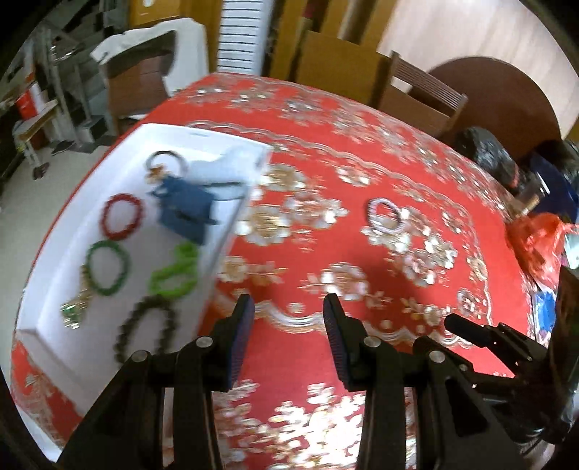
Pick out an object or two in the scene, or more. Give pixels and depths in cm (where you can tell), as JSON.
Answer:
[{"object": "blue clip", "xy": [185, 213], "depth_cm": 17.4}, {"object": "gold pendant", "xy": [74, 311]}, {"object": "pale pearl bracelet", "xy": [385, 217]}, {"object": "red plastic bag", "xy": [539, 242]}, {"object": "dark green bracelet", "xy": [107, 268]}, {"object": "white tray", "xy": [47, 289]}]

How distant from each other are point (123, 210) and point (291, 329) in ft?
0.75

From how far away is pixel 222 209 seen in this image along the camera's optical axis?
23.4 centimetres

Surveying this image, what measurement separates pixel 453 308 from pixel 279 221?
258mm

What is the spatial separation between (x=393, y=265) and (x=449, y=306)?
10.6cm

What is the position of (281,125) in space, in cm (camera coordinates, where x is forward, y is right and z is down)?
(34.5, -1.4, -20.2)

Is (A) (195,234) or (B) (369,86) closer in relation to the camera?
(A) (195,234)

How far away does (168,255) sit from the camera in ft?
0.64

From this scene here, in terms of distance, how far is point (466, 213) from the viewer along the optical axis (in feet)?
1.15

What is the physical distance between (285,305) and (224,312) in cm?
5.6

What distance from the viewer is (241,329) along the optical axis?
0.317 ft

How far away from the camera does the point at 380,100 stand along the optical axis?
69.9 cm

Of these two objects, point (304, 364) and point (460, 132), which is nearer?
point (304, 364)

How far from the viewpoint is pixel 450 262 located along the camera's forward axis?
27.0 centimetres

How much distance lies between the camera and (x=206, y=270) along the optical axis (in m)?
0.20

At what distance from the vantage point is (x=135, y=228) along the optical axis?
19.8 cm

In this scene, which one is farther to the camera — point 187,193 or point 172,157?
point 172,157

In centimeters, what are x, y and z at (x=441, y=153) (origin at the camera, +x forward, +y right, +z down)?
(45.7, 40.2, -23.9)
